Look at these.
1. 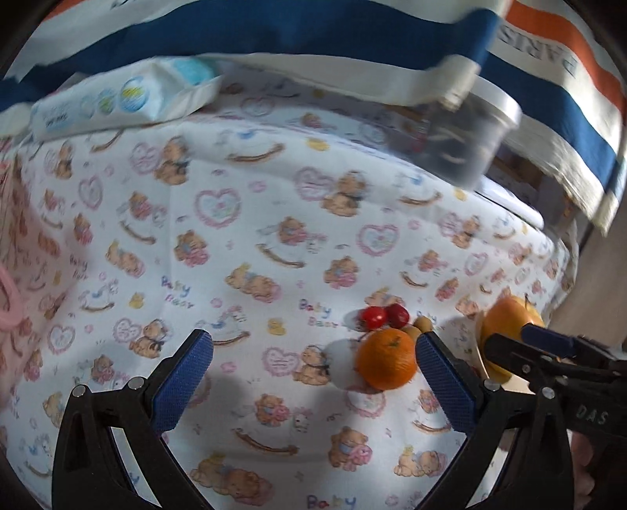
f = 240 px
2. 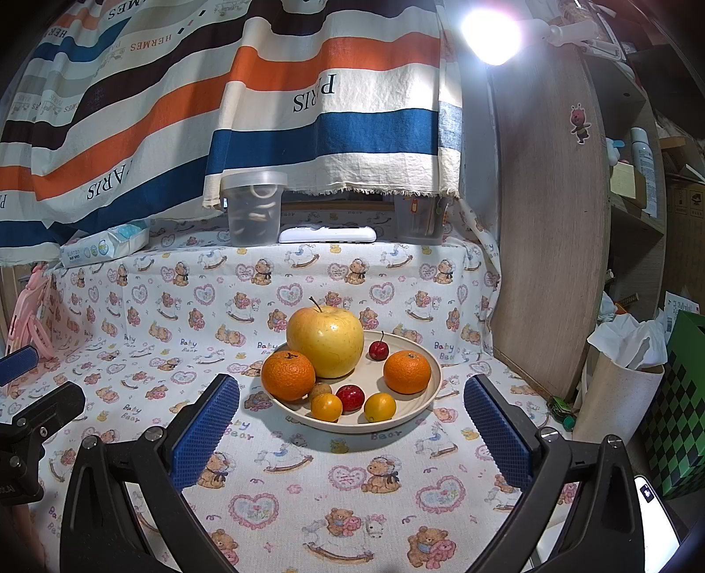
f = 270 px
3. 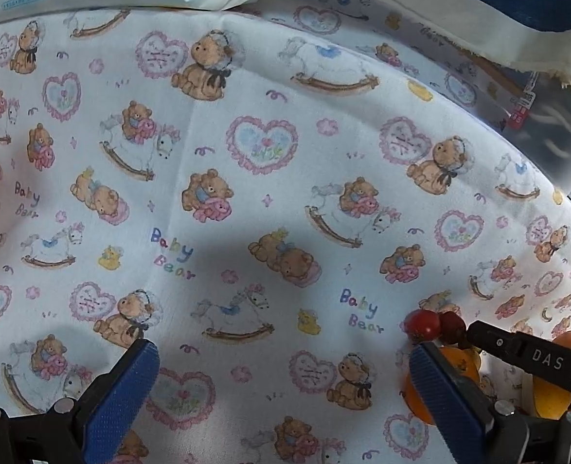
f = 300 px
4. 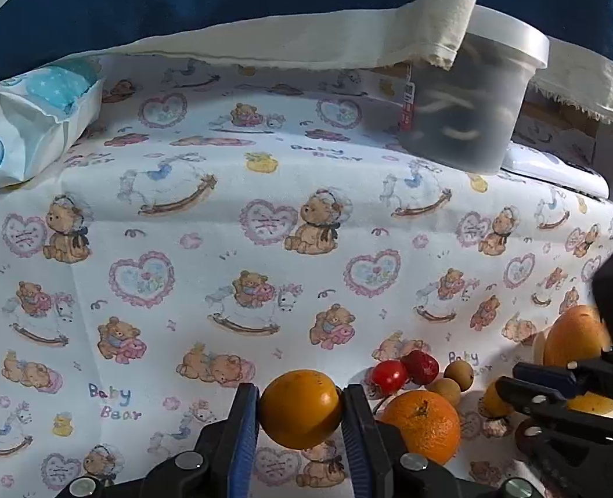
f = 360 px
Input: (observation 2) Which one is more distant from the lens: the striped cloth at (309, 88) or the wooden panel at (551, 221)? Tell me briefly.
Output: The farther one is the striped cloth.
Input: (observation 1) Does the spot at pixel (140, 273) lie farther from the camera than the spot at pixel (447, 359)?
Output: yes
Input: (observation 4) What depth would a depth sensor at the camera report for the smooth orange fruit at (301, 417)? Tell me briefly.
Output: Roughly 10 cm.
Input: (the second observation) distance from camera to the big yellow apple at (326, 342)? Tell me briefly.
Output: That's 27 cm.
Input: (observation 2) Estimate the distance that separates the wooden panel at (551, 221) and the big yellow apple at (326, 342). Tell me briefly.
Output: I'd say 31 cm.
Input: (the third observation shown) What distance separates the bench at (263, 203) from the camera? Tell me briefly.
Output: Around 17 cm.
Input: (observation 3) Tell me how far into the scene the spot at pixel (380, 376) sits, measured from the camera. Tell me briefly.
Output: It's roughly 16 cm from the lens.
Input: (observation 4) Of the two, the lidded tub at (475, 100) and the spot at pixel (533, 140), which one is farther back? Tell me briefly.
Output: The spot at pixel (533, 140) lies farther out.
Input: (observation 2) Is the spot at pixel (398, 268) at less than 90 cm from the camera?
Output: yes
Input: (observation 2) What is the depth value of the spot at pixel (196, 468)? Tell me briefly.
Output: The camera is 6 cm from the spot at pixel (196, 468).
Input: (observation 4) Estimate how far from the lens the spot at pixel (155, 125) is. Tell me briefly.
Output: Approximately 23 cm.
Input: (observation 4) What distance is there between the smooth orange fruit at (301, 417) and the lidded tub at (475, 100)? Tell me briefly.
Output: I'd say 20 cm.
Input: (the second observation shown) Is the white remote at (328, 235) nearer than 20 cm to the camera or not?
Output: no
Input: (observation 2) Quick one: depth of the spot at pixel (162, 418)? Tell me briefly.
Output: Roughly 21 cm from the viewpoint.
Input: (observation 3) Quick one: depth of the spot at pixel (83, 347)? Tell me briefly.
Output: It's roughly 12 cm from the lens.
